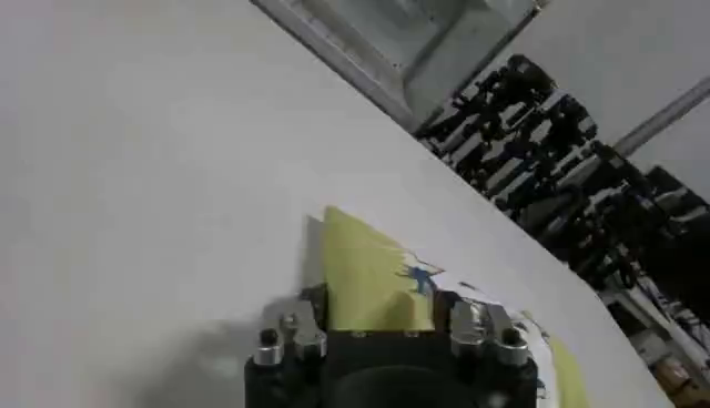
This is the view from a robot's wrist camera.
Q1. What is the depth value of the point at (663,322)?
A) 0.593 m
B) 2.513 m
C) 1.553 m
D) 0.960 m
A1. C

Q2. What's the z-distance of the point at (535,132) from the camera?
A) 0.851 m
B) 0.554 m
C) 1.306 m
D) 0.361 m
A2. C

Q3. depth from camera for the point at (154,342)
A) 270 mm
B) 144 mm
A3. B

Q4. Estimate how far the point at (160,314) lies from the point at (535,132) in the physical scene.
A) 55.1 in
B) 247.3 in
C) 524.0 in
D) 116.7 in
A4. A

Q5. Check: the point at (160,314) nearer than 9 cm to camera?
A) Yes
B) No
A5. B

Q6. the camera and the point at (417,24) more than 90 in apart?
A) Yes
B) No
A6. B

